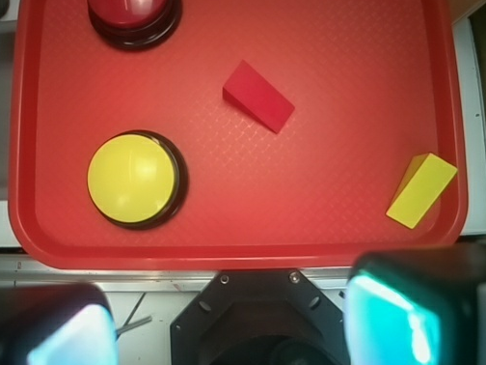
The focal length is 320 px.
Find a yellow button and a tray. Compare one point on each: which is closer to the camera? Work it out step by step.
Yellow button: pixel (133, 178), depth ~ 25.1 cm
Tray: pixel (365, 10), depth ~ 29.4 cm
Compare the depths: 25.1 < 29.4
Closer to the camera: yellow button
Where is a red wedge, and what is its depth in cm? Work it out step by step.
Position in the image: (259, 95)
Edges: (229, 76), (287, 121)
Span in pixels = sqrt((287 - 229)**2 + (121 - 76)**2) = 73 px
True span ~ 6.4 cm
Distance = focal length * true span / span in pixels = 320 * 6.4 / 73 = 28.1 cm
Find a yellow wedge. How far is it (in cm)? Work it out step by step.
Position in the image: (421, 190)
Edges: (400, 223), (439, 157)
Span in pixels = sqrt((439 - 400)**2 + (223 - 157)**2) = 77 px
True span ~ 6.5 cm
Distance = focal length * true span / span in pixels = 320 * 6.5 / 77 = 27.0 cm
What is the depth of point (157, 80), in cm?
28.5
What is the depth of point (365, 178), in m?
0.286
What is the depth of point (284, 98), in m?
0.278
